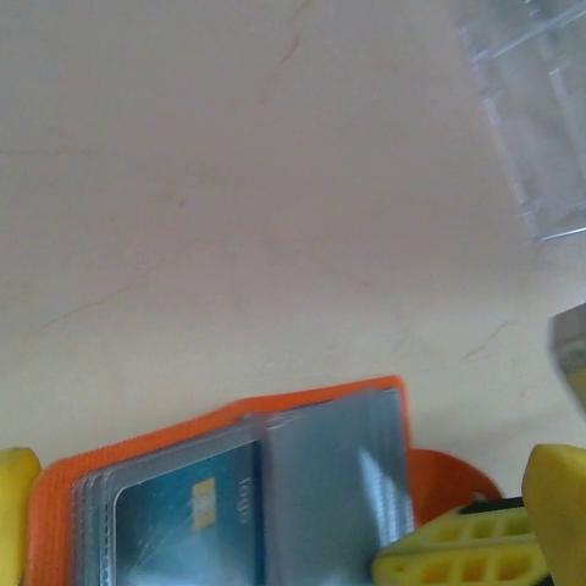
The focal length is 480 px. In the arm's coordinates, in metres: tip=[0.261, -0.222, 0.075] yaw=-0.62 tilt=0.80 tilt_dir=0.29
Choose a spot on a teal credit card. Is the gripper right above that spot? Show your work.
Teal credit card: at (188, 521)
Spot straight below the gripper: (186, 439)
Offset right in the picture ≈ -0.001 m
Offset up in the picture ≈ -0.021 m
Picture right, in the arm's axes = (cos(yaw), sin(yaw)) = (cos(-0.62), sin(-0.62)) = (0.814, -0.581)
Picture up, in the arm's axes = (-sin(yaw), cos(yaw)) = (0.581, 0.814)
Move = offset right * picture right + offset up * picture up = -0.001 * (0.814, -0.581) + (-0.021) * (0.581, 0.814) = (-0.013, -0.017) m
Target = tip + move = (0.261, -0.222) + (-0.013, -0.017) = (0.248, -0.239) m
Length of the move = sqrt((-0.013)^2 + (-0.017)^2) = 0.021 m
Lined up (within 0.02 m)? 0.021 >= 0.02, so no
